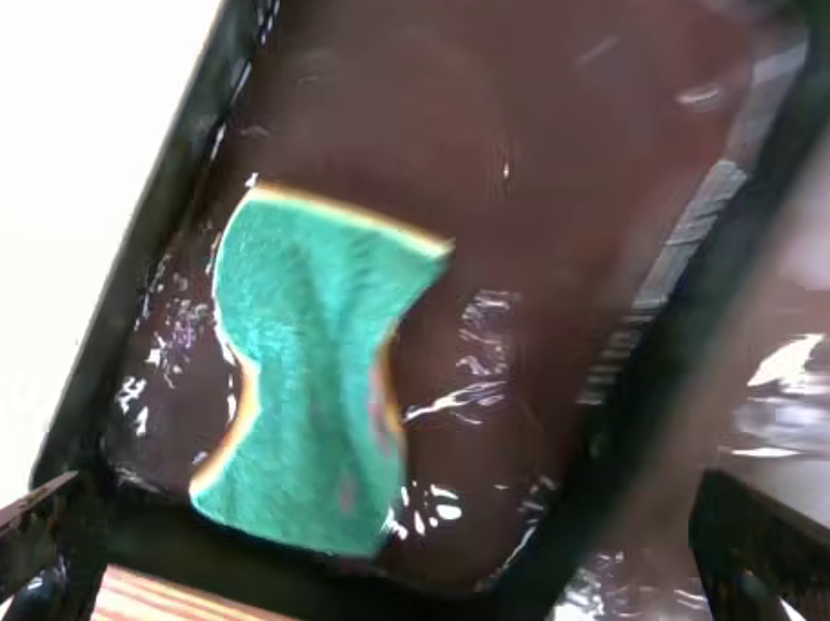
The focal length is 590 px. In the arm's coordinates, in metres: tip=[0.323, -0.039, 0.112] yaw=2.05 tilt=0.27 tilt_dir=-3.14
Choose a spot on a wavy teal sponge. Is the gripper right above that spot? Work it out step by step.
Wavy teal sponge: at (327, 267)
Spot straight below the gripper: (359, 333)
Offset right in the picture ~ -0.010 m
Offset up in the picture ~ 0.022 m
Picture right, in the arm's axes = (cos(yaw), sin(yaw)) = (cos(2.05), sin(2.05)) = (-0.461, 0.887)
Picture up, in the arm's axes = (-sin(yaw), cos(yaw)) = (-0.887, -0.461)
Move = offset right * picture right + offset up * picture up = -0.010 * (-0.461, 0.887) + 0.022 * (-0.887, -0.461) = (-0.015, -0.019) m
Target = tip + move = (0.323, -0.039) + (-0.015, -0.019) = (0.308, -0.058) m
Distance to move = sqrt((-0.015)**2 + (-0.019)**2) = 0.024 m
Lined up (within 0.02 m)? 0.024 >= 0.02, so no
